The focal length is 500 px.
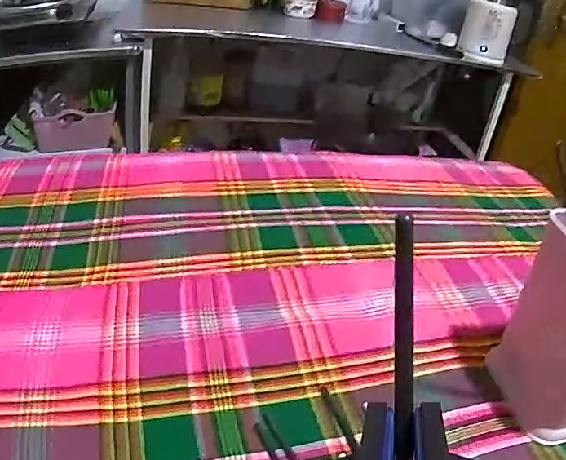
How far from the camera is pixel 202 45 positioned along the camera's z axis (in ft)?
4.741

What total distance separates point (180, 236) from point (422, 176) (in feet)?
1.105

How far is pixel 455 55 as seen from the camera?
4.151ft

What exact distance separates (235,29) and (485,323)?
1003 mm

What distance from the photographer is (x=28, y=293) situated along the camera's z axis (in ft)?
1.259

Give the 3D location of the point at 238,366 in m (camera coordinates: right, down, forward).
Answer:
(-0.033, 0.094, 0.344)

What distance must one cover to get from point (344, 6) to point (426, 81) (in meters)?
0.385

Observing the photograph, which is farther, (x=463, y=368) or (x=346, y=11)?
(x=346, y=11)

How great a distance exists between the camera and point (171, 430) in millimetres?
297

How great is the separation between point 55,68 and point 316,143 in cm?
84.1

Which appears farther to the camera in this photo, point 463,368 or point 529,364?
point 463,368

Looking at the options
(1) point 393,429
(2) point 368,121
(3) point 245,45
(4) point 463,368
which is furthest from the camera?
(2) point 368,121

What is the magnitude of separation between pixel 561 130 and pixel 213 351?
1665 mm

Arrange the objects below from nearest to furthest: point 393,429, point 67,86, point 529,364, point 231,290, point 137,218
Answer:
point 393,429 < point 529,364 < point 231,290 < point 137,218 < point 67,86

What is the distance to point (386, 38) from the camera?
1.332 m

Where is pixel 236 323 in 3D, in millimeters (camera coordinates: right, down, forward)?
(-37, 71, 383)

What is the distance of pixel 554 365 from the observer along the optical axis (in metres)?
0.288

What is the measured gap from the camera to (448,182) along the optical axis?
0.644 meters

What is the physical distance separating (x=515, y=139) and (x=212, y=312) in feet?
4.881

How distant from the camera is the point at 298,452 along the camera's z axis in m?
0.290

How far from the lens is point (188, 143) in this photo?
1.650 m

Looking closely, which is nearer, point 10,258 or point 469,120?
point 10,258

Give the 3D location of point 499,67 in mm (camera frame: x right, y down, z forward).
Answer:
(588, -480, 1281)
